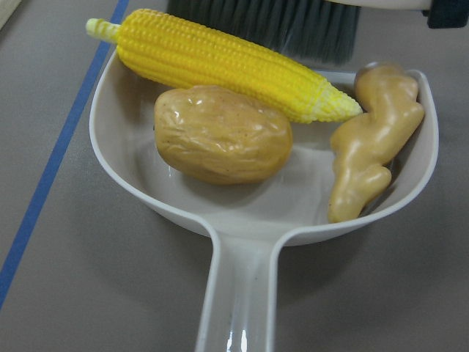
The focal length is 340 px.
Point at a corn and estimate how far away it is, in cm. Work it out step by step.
Pixel: (178, 53)
Edge pixels: (87, 23), (358, 113)
Span in pixels = √((358 - 87)² + (113 - 23)²) = 286 px
True span ≈ 20.2 cm
Depth = focal length × true span / span in pixels = 340 × 20.2 / 286 = 24.0 cm
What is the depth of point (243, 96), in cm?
21.9
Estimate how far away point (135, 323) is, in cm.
20.7
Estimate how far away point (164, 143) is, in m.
0.21
